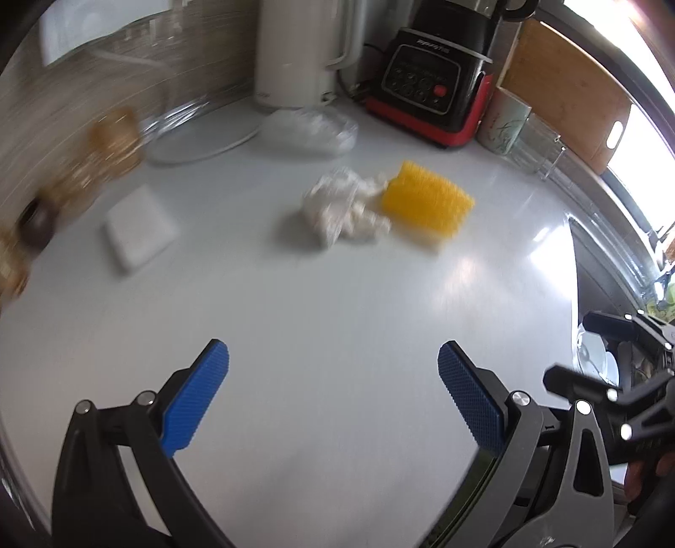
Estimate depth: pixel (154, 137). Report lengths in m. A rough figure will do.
Around 0.31 m.

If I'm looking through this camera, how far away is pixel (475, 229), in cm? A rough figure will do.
Around 28 cm.

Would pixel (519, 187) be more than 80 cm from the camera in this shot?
No.

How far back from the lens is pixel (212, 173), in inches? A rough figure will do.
Around 11 in.

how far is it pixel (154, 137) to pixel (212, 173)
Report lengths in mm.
Around 185 mm.

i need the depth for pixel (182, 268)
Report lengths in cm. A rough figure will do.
Around 21 cm.

